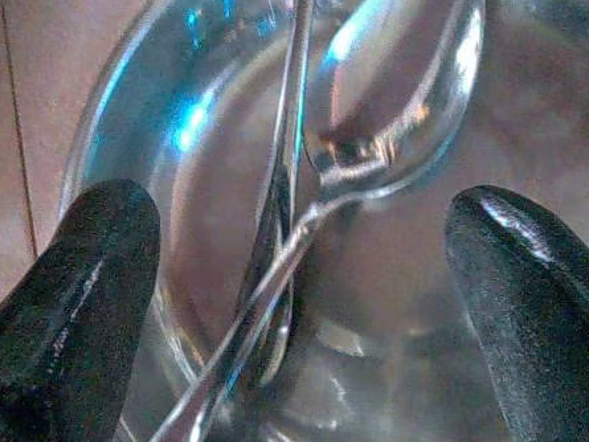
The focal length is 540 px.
[request] Camera distance of the surface at (328, 77)? Answer in metres. Roughly is fine. Tell me briefly.
[reply] About 0.15 meters.
[request] Is the distance from the camera to the surface at (266, 303) smaller than the distance from the camera to the surface at (4, 208)?
[reply] Yep
[request] More than 0.09 meters between the camera and the surface at (463, 121)?
[reply] Yep
[request] Report the depth value at the surface at (527, 332). Answer in metres. Roughly is fine. Tell me briefly.
[reply] Depth: 0.08 meters.
[request] How far into the scene is the surface at (185, 295), counting from the camera? Answer in metres. Roughly is fine. Tell me briefly.
[reply] I'd estimate 0.17 meters.
